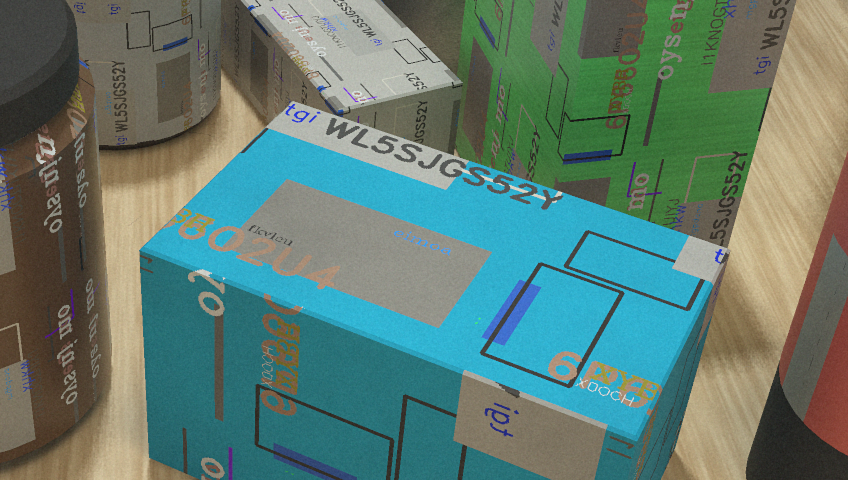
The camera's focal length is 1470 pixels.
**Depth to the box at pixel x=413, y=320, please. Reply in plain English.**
The distance between the camera and the box at pixel x=413, y=320 comes out to 13.4 inches.

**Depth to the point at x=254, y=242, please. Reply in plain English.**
The distance between the camera and the point at x=254, y=242 comes out to 14.0 inches.

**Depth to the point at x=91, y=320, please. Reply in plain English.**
The distance between the camera and the point at x=91, y=320 comes out to 15.3 inches.

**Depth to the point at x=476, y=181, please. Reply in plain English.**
The distance between the camera and the point at x=476, y=181 comes out to 15.1 inches.

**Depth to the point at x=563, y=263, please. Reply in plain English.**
The distance between the camera and the point at x=563, y=263 comes out to 14.2 inches.

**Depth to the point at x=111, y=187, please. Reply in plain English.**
The distance between the camera and the point at x=111, y=187 comes out to 19.3 inches.

